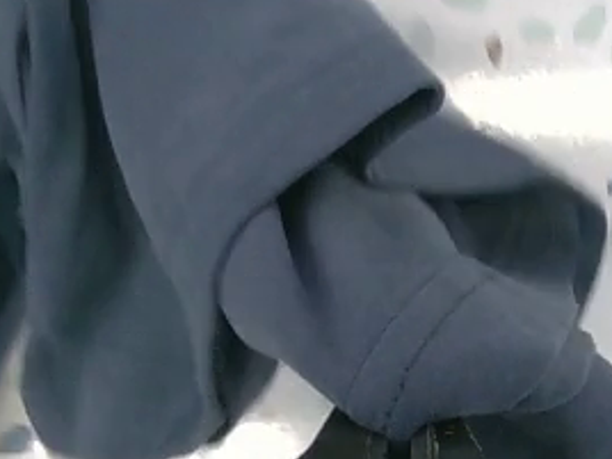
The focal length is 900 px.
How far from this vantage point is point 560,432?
0.14m

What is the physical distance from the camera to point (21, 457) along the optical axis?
0.34m

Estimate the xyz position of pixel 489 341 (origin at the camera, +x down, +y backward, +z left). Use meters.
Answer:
(0.016, -0.123, -0.026)

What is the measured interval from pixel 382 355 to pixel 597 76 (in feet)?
0.64

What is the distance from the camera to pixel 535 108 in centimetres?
29.1

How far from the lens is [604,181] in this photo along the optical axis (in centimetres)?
28.6

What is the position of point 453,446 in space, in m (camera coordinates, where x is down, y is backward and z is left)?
(0.026, -0.106, -0.018)

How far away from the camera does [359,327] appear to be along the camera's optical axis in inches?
5.04

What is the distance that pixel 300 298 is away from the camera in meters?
0.14

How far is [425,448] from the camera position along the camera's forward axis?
0.11 metres

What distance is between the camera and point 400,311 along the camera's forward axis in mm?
126

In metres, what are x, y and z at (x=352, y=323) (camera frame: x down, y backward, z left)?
(0.014, -0.129, -0.007)

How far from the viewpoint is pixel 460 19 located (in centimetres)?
29.6
